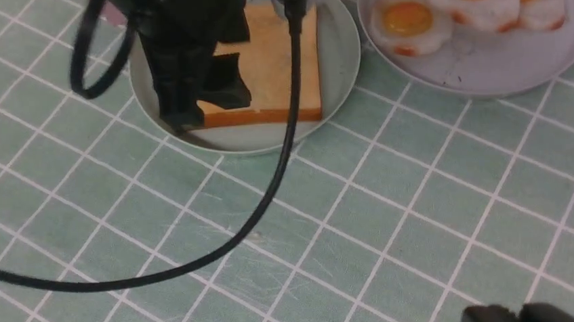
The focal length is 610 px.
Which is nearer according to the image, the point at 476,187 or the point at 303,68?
the point at 476,187

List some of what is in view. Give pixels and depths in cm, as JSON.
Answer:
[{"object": "pale mint-green plate", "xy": [339, 51], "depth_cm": 51.4}]

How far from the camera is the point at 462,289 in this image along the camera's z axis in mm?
418

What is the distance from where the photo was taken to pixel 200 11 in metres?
0.36

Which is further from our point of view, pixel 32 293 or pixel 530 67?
pixel 530 67

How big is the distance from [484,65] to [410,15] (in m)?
0.07

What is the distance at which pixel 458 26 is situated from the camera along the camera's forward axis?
20.59 inches

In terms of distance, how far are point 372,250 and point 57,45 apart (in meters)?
0.33

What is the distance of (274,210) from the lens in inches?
17.93

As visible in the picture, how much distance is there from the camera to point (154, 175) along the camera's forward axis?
1.559ft

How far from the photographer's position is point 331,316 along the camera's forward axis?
0.41m

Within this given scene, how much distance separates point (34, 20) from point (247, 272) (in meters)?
0.32

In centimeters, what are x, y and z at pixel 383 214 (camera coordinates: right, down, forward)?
(7.1, 3.9, 44.8)

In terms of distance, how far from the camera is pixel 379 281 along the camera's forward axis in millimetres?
424

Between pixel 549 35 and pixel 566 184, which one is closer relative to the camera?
pixel 566 184

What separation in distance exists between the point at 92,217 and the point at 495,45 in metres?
0.35

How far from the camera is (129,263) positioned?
440mm

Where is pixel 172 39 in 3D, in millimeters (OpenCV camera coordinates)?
(-66, -70, 358)
